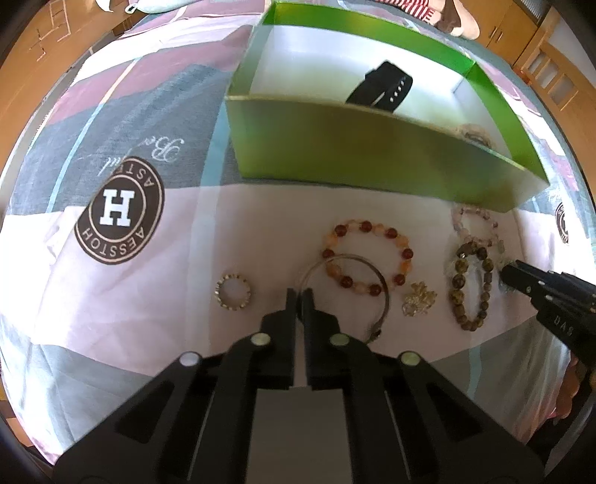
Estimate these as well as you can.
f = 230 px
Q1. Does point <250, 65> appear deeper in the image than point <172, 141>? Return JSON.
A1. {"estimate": false}

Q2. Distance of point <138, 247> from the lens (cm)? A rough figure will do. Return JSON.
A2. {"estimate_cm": 13}

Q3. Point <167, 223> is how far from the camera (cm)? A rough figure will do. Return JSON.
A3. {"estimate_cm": 14}

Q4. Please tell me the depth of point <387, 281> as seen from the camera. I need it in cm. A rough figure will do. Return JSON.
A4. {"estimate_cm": 14}

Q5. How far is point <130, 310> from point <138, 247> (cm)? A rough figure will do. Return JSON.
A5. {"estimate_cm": 4}

